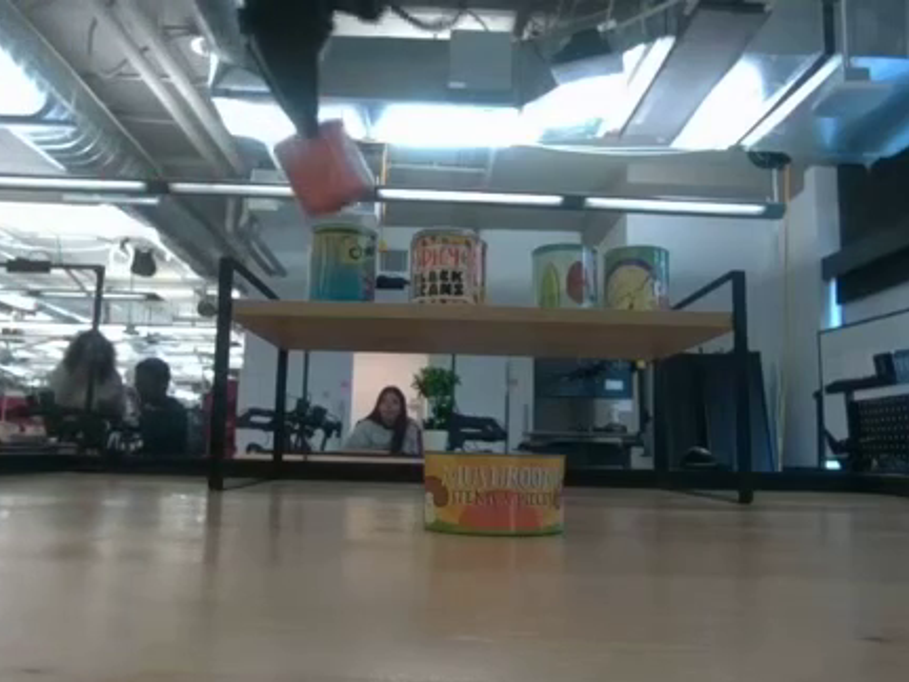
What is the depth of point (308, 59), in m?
0.499
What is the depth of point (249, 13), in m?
0.508
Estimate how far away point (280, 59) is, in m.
0.495
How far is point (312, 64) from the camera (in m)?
0.500
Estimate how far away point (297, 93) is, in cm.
50.5
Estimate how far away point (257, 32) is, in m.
0.471
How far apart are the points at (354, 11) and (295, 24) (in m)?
0.082
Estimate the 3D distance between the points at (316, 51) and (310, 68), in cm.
1.2
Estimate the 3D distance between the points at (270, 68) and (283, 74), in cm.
1.0
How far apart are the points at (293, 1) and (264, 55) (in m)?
0.045
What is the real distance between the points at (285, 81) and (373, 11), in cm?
9.8
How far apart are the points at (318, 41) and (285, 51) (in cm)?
2.6
